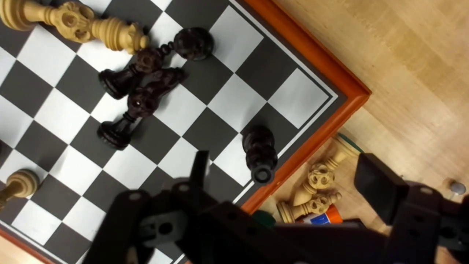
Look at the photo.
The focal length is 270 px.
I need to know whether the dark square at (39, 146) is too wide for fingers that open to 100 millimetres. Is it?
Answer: no
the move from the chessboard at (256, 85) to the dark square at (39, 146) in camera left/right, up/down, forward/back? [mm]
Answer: 217 millimetres left, 57 millimetres down and 24 millimetres forward
